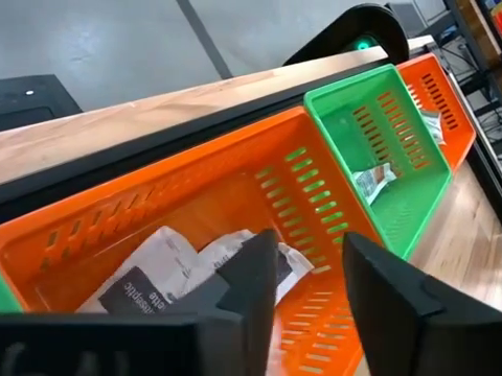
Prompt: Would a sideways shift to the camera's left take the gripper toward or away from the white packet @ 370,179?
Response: away from

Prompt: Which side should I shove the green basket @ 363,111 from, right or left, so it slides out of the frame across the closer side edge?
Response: left

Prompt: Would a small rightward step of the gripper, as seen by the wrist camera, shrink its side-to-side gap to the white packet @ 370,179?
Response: yes

